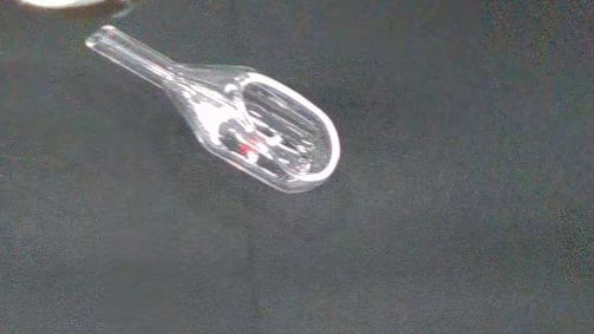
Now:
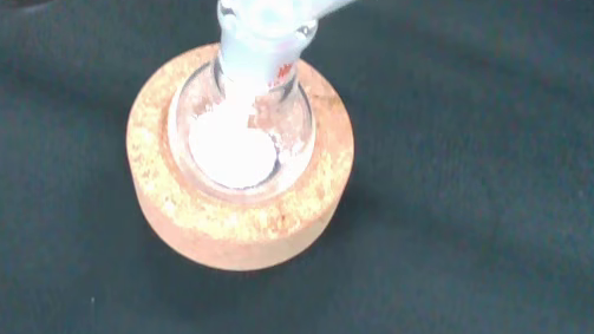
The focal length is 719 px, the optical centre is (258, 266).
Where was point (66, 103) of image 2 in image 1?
out of view
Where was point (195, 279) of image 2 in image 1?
out of view
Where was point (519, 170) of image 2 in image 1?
out of view
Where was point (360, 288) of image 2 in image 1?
out of view
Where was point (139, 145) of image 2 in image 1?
out of view
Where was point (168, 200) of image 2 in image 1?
out of view
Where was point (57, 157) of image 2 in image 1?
out of view
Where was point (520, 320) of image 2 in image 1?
out of view
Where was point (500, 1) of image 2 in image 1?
out of view
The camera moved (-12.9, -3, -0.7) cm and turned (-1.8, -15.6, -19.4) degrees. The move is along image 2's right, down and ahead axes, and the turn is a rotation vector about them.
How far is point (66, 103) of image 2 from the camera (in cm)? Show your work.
Match in image 1: out of view, so can't triangulate
Estimated depth ≈ 28.0 cm
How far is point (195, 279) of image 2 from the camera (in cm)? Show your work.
Match in image 1: out of view, so can't triangulate
Estimated depth ≈ 26.1 cm
